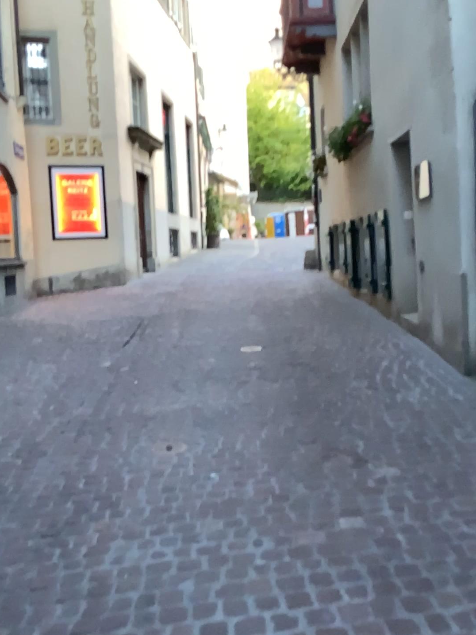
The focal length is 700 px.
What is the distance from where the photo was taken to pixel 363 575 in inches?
99.5

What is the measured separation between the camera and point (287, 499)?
10.6 ft

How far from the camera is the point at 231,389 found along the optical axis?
5.04 meters

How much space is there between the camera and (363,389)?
4.97 metres

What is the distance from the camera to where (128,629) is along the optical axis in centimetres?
236

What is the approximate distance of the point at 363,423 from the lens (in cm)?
425

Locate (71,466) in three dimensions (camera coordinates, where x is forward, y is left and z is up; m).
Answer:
(3.89, 0.90, -0.80)

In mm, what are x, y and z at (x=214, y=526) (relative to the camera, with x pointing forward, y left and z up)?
(3056, 98, -887)

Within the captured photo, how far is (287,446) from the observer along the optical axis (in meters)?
3.93

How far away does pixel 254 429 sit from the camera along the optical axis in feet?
13.9

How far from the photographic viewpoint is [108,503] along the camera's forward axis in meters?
3.43

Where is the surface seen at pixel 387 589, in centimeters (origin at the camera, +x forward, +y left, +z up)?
(244, -51, -92)
